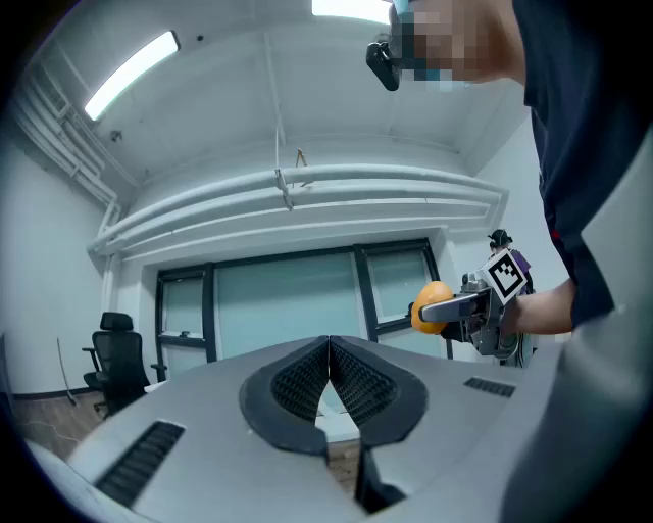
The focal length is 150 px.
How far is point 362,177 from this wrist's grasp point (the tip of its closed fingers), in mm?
1155

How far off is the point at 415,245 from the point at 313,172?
57.49 inches

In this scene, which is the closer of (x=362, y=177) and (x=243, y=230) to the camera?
(x=362, y=177)

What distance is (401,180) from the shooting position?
1.26 meters

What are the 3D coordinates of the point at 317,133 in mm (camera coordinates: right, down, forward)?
(-135, -1677, 1686)

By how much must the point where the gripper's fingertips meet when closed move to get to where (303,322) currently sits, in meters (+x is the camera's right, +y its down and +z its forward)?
(-0.261, 0.583, 1.401)

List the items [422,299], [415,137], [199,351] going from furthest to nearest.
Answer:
[415,137], [199,351], [422,299]

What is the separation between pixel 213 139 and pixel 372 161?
2.15 m

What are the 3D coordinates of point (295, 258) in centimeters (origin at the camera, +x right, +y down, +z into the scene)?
(-36.5, -1.8, 169.4)

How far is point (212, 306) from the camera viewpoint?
1459mm

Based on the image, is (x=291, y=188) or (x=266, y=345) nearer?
(x=291, y=188)

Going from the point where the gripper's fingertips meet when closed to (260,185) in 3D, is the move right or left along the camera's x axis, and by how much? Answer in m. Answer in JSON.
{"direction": "left", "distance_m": 0.474}

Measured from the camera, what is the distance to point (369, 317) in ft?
4.86

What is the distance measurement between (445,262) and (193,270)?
3.00 metres

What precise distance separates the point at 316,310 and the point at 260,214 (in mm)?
1094

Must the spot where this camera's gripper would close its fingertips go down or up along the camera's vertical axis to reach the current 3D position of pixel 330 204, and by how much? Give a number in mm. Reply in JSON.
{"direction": "up", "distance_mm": 570}

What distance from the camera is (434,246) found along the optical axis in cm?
168.4

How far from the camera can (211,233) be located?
137.9cm

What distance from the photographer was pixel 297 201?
1193mm

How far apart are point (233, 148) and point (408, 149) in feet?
8.27

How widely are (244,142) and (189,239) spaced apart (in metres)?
1.46

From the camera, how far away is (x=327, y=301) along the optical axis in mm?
1583

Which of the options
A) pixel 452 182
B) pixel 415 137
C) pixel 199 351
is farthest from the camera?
pixel 415 137

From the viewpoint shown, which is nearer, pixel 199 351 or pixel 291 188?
pixel 291 188

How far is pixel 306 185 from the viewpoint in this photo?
3.791 ft

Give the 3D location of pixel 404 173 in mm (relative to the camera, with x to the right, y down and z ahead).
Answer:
(597, -684, 1037)

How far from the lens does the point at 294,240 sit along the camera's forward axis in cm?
139.8
